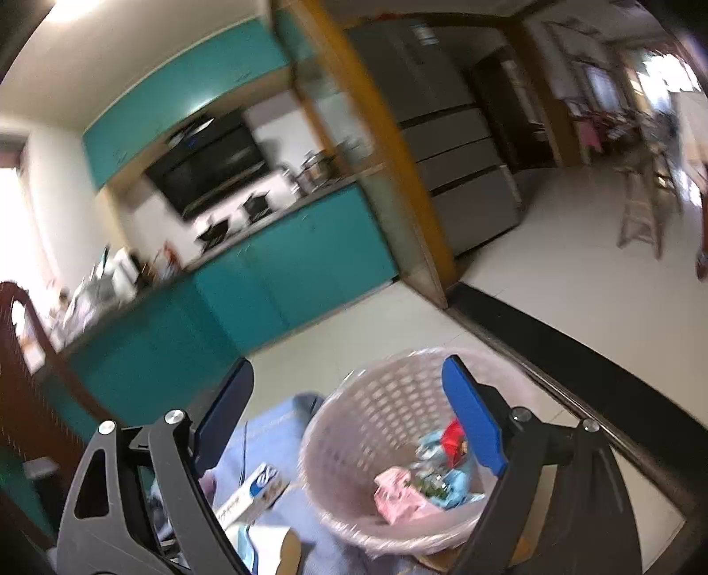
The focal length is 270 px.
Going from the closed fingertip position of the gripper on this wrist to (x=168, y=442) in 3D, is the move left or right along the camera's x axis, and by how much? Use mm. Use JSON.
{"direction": "left", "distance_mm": 53}

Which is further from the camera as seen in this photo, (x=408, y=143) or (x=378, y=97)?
(x=408, y=143)

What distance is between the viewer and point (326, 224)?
1.717 m

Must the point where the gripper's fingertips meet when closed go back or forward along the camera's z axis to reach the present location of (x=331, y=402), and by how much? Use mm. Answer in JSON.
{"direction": "forward", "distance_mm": 224}

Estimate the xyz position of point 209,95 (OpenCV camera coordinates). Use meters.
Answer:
(-1.006, -1.380, 1.392)

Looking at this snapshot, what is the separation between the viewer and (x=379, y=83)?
1.353 metres

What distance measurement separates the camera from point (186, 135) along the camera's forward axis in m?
1.546

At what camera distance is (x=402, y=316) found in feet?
4.864

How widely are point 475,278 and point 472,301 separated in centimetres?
24.2

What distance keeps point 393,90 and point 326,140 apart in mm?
685

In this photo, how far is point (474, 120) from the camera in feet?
4.941

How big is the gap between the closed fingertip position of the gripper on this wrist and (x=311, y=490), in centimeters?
21.1

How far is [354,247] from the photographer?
70.45 inches

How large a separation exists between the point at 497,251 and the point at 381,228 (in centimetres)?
79.3

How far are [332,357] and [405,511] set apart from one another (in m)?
1.157

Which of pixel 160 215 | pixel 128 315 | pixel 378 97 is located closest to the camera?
pixel 128 315

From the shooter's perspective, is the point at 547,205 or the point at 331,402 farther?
the point at 547,205

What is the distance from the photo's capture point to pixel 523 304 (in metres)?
1.038

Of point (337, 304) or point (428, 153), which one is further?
point (337, 304)

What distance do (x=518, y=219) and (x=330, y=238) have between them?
1.467 m

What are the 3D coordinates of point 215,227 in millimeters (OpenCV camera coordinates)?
(-959, -433, 1740)

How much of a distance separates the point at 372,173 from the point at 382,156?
0.802 feet

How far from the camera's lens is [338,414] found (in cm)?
35.3

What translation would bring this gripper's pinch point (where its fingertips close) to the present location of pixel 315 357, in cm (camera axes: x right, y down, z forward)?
(-19.3, 35.3, 135.4)

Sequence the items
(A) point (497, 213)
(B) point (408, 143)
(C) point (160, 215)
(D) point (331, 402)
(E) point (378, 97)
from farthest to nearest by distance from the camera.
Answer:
1. (C) point (160, 215)
2. (A) point (497, 213)
3. (B) point (408, 143)
4. (E) point (378, 97)
5. (D) point (331, 402)

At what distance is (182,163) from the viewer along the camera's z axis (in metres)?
1.622

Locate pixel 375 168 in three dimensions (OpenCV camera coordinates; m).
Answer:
(0.131, -0.616, 1.312)
